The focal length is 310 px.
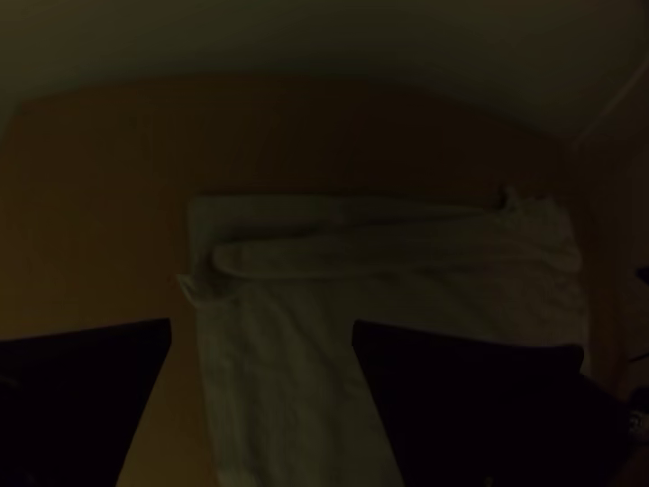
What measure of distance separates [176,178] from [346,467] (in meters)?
0.319

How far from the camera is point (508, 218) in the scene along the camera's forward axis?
1.349ft

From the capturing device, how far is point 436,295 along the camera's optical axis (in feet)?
1.041

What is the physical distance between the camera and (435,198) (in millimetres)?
378

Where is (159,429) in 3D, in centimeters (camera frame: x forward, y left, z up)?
(18.7, 12.2, -14.9)

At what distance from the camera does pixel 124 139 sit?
0.931 ft

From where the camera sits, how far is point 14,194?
0.213 meters

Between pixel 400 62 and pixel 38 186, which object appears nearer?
pixel 38 186

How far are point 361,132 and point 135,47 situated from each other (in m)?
0.326

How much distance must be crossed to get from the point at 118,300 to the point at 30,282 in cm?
10.2

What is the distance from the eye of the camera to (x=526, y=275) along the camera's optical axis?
384 mm

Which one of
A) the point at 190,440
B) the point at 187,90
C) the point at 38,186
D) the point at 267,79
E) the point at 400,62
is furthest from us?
the point at 400,62

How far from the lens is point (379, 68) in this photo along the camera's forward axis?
460 mm

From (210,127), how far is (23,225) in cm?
23.9

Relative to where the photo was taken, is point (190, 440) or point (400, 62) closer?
point (190, 440)

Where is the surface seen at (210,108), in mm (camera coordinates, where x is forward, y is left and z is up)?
(335, 132, 166)

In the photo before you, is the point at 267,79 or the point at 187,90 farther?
the point at 267,79

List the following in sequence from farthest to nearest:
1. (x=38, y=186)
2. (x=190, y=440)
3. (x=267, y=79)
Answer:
1. (x=267, y=79)
2. (x=38, y=186)
3. (x=190, y=440)

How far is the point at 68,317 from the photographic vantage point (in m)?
0.196

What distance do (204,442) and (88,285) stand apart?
6.65 inches

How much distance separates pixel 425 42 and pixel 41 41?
57.7 centimetres

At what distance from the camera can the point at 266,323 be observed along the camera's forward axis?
0.250 meters

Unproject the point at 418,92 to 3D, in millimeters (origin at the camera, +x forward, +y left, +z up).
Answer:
(489, -177, 262)
